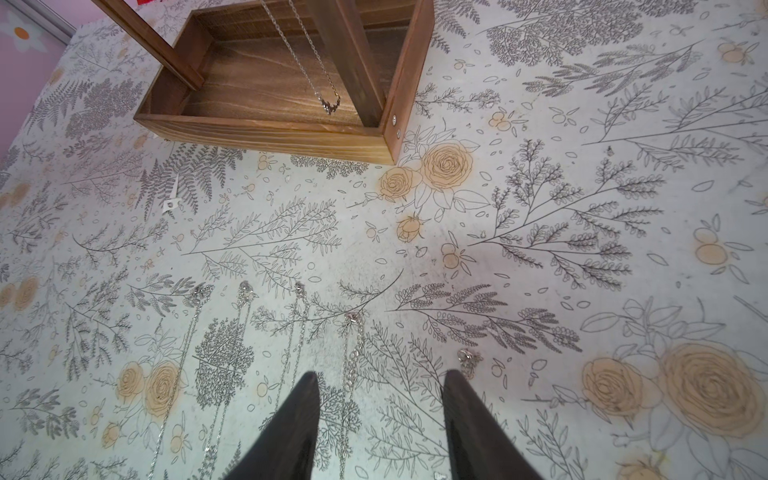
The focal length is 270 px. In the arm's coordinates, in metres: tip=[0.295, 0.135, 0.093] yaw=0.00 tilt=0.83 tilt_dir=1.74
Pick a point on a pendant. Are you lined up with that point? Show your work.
Pendant: at (331, 103)
Where the gripper would land if lowered straight down: (403, 370)
Offset right in the picture ≈ -0.064 m
Offset up in the picture ≈ 0.214 m
Picture right, in the arm's axes = (cos(yaw), sin(yaw)) = (cos(0.00), sin(0.00)) = (1.000, 0.000)
Picture up, in the arm's axes = (-sin(yaw), cos(yaw)) = (0.000, 1.000)
Move = offset right · picture right + offset up · picture up = -0.064 · (1.000, 0.000) + 0.214 · (0.000, 1.000) = (-0.064, 0.214) m
Goal = tip + move = (0.295, 0.135) + (-0.064, 0.214) = (0.231, 0.349) m
Distance to move = √((-0.064)² + 0.214²) = 0.223 m
Lined up (within 0.02 m)? 0.223 ≥ 0.02, so no
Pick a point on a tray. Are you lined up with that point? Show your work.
Tray: at (267, 135)
Where the gripper would land if lowered straight down: (403, 370)
Offset right in the picture ≈ -0.110 m
Offset up in the picture ≈ 0.169 m
Picture right, in the arm's axes = (cos(yaw), sin(yaw)) = (cos(0.00), sin(0.00)) = (1.000, 0.000)
Picture up, in the arm's axes = (-sin(yaw), cos(yaw)) = (0.000, 1.000)
Move = offset right · picture right + offset up · picture up = -0.110 · (1.000, 0.000) + 0.169 · (0.000, 1.000) = (-0.110, 0.169) m
Goal = tip + move = (0.295, 0.135) + (-0.110, 0.169) = (0.185, 0.304) m
Distance to move = √((-0.110)² + 0.169²) = 0.202 m
Lined up (within 0.02 m)? 0.202 ≥ 0.02, so no
